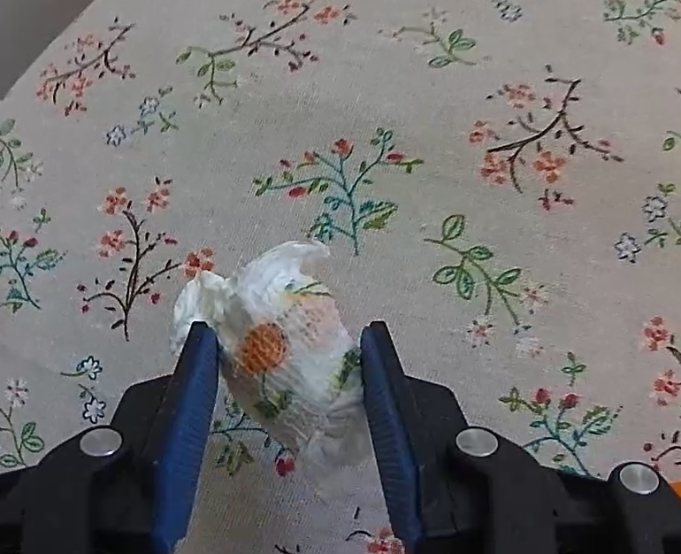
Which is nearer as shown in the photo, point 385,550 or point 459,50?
point 385,550

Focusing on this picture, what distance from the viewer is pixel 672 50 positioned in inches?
7.30

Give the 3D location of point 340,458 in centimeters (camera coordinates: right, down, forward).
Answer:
(0.1, 4.4, 12.7)

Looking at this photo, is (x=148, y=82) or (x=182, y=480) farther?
(x=148, y=82)

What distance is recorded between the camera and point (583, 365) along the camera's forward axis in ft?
0.527

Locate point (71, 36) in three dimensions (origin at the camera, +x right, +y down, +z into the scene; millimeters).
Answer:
(-136, -119, 233)

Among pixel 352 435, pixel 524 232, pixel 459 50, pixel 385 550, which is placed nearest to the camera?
pixel 352 435

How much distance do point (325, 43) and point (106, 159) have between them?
4.00 inches

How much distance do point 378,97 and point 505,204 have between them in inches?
2.42

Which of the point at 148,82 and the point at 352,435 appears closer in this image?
the point at 352,435

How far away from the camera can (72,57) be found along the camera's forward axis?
22.6 centimetres

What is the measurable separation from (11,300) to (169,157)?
0.085m

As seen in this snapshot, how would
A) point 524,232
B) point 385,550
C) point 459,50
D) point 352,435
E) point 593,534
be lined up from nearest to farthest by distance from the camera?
point 593,534 → point 352,435 → point 385,550 → point 524,232 → point 459,50

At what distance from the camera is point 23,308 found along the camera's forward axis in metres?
0.181

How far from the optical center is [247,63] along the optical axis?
0.209 metres

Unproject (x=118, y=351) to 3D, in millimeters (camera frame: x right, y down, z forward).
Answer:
(-75, 27, 176)

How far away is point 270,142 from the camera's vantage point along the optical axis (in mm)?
196

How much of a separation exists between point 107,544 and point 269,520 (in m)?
0.098

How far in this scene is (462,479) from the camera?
0.251ft

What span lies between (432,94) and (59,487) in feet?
0.576

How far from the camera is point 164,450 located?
7.8 centimetres

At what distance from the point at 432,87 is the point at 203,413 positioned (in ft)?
0.482

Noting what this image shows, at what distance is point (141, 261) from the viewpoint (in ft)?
0.610
